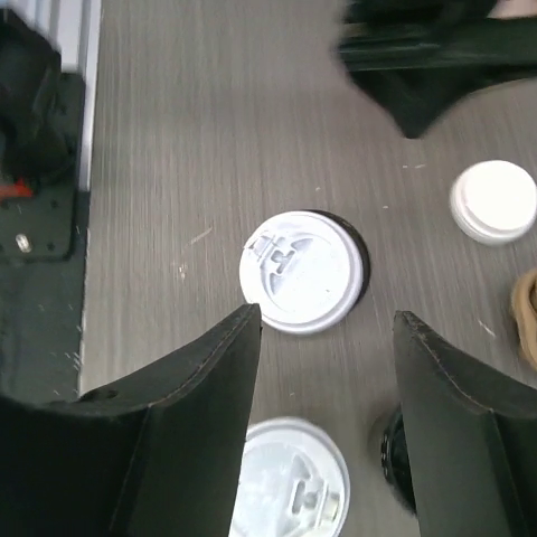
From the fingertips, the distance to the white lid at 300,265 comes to 168 millimeters.
